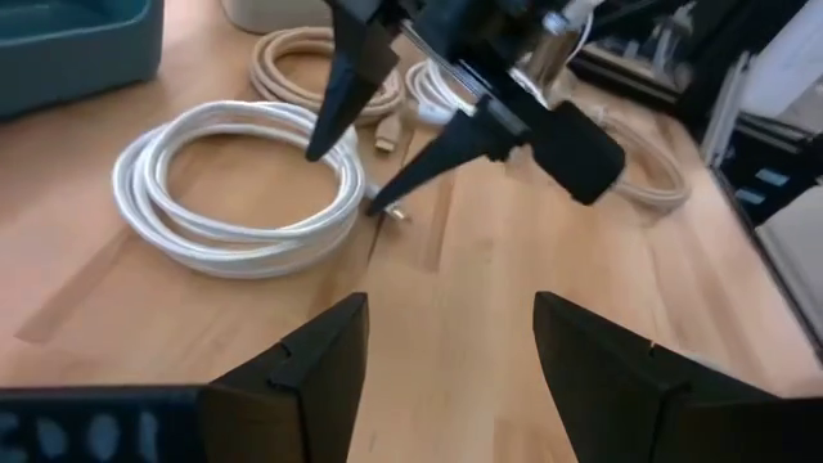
Prompt: Would the gripper have to move left or right to meet the coil near <244, 251>?
Response: left

Prompt: Along the gripper's pointing direction, how far is the fingertip plane from the coil near <244, 251>, in meters? Leave out the unit.
Response: 0.110

